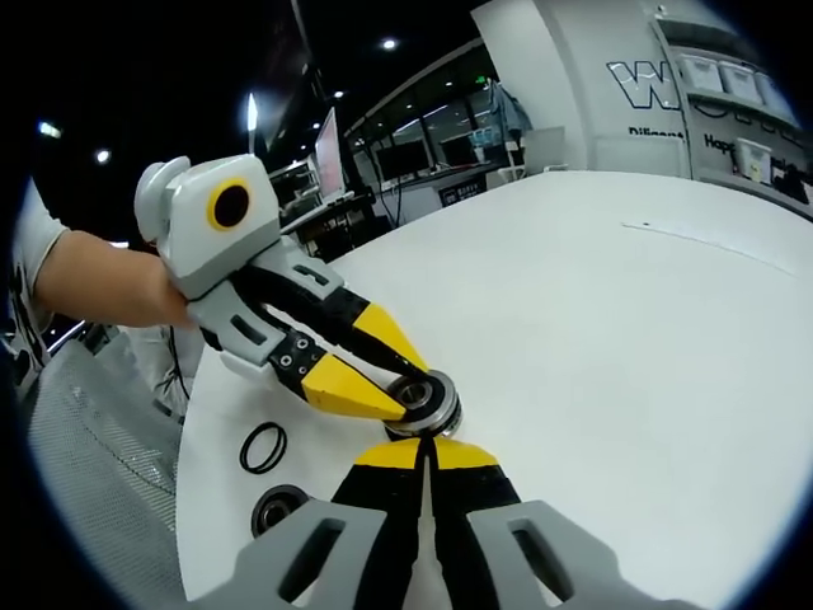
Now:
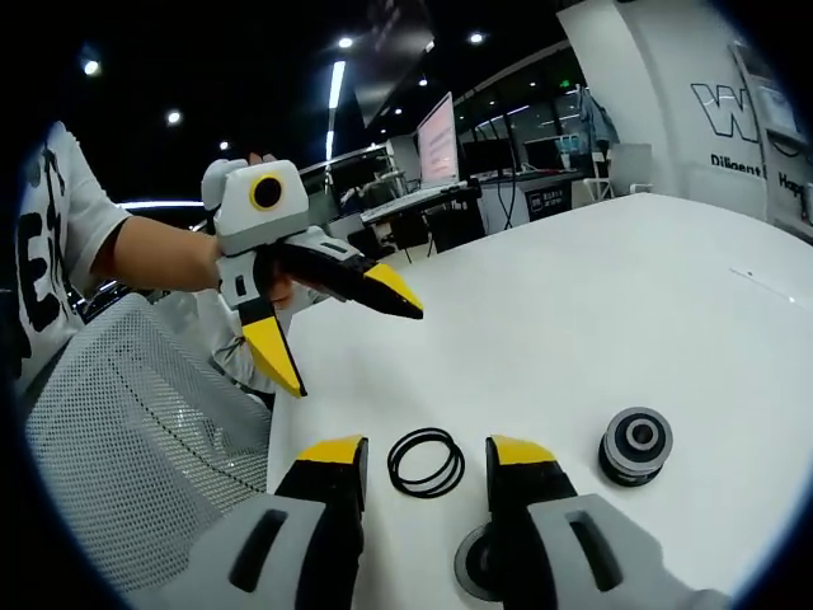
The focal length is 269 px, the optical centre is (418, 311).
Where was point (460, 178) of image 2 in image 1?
[346, 189]
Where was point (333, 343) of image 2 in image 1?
hidden
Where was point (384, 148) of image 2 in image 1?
[305, 164]
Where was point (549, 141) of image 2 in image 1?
[463, 137]
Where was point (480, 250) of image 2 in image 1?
[360, 255]
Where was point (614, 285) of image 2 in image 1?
[467, 264]
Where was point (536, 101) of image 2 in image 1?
[452, 99]
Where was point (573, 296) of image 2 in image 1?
[420, 283]
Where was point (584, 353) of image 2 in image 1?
[408, 334]
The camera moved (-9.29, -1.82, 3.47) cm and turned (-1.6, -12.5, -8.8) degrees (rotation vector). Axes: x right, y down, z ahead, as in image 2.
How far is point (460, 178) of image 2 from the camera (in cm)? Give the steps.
In image 1: (346, 189)
Lens distortion: too large to triangulate
Depth by eye: about 58.1 cm
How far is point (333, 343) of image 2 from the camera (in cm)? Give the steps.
In image 1: hidden, so can't triangulate
Depth by eye: about 31.3 cm
